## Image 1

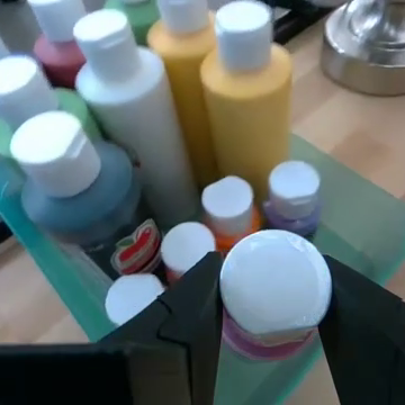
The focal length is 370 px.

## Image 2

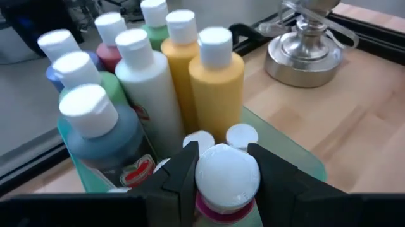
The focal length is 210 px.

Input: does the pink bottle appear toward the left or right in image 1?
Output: left
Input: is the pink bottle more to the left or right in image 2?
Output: left
